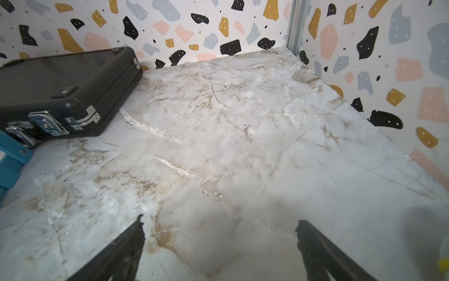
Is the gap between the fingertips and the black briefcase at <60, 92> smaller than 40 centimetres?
Yes.

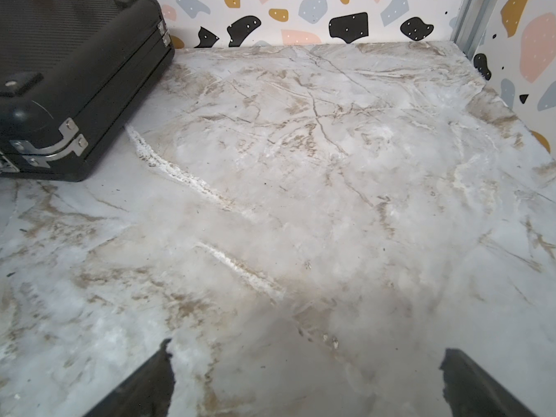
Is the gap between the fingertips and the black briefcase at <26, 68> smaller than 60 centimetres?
Yes.

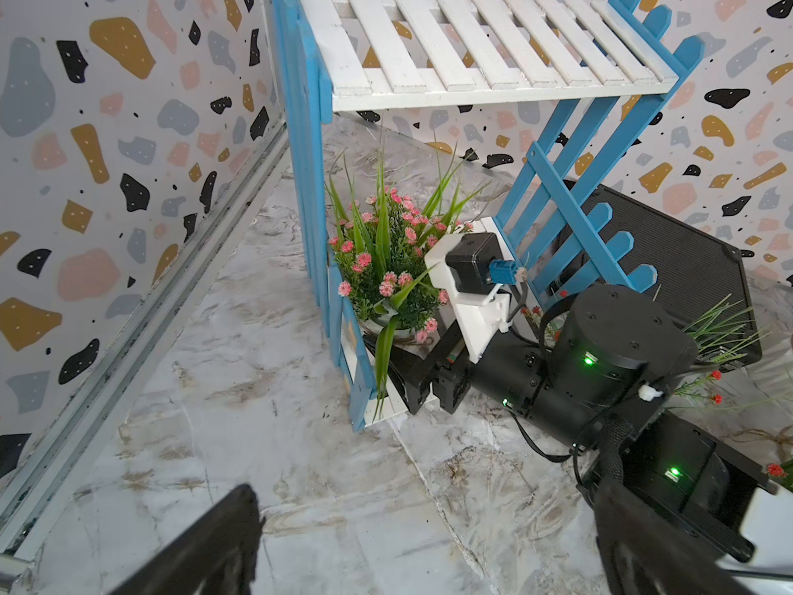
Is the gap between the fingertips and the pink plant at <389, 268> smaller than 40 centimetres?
Yes.

